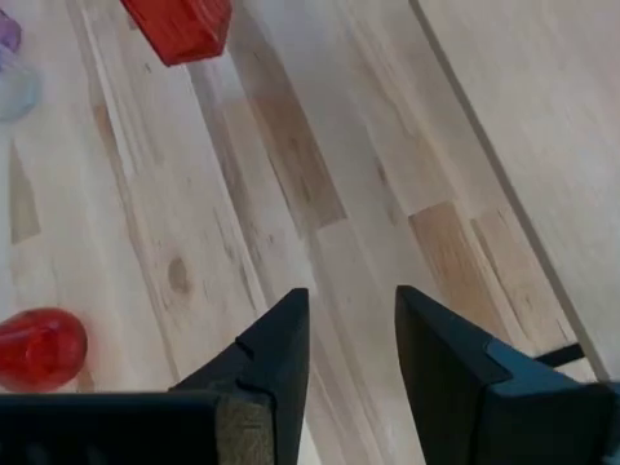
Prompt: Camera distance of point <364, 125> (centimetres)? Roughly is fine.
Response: 37 centimetres

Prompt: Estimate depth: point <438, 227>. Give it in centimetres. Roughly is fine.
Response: 34 centimetres

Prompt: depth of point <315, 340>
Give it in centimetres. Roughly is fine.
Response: 33 centimetres

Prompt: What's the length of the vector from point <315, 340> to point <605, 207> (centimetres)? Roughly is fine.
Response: 22 centimetres

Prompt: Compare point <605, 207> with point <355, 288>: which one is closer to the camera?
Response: Point <605, 207>

